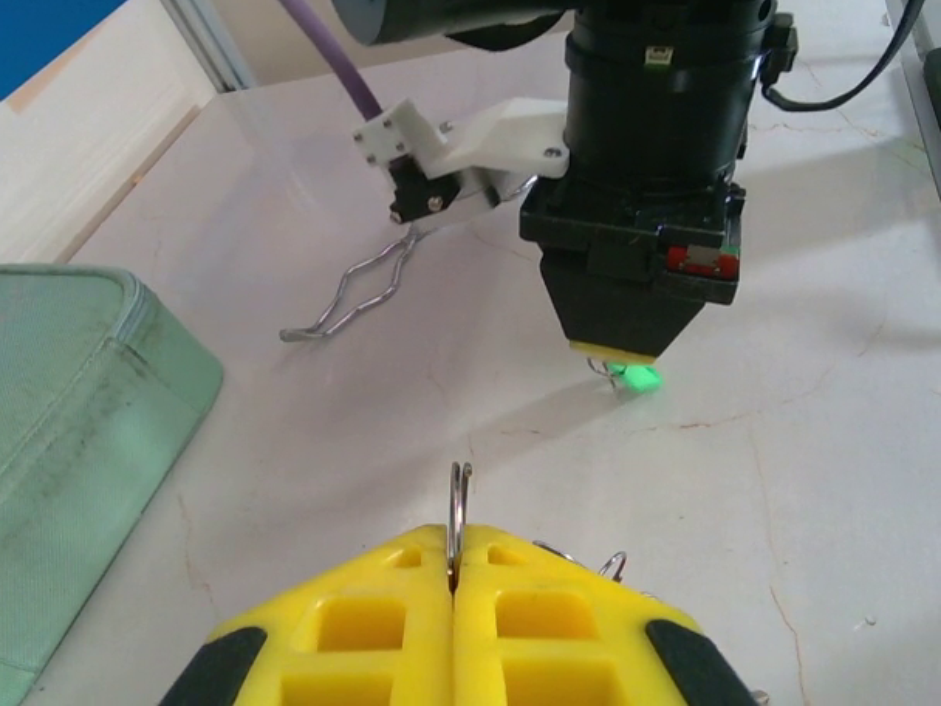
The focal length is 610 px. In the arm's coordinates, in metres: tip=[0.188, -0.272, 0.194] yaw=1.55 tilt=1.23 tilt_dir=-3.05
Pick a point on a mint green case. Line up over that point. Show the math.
Mint green case: pixel (82, 387)
Where the gripper would land: below the image
Gap right in the image ≈ -0.234 m
Gap up in the image ≈ 0.161 m
Image right, in the arm's axes = (cos(yaw), sin(yaw)) = (cos(1.55), sin(1.55)) = (0.021, 1.000)
Image up, in the arm's axes = (-sin(yaw), cos(yaw)) = (-1.000, 0.021)
Move = gap right * image right + gap up * image up = -0.234 * (0.021, 1.000) + 0.161 * (-1.000, 0.021) = (-0.166, -0.231) m
Target = tip + move = (0.188, -0.272) + (-0.166, -0.231) = (0.022, -0.503) m
Length of the move = sqrt((-0.166)^2 + (-0.231)^2) = 0.284 m
Lined up before moving (within 0.02 m)? 0.284 >= 0.02, so no
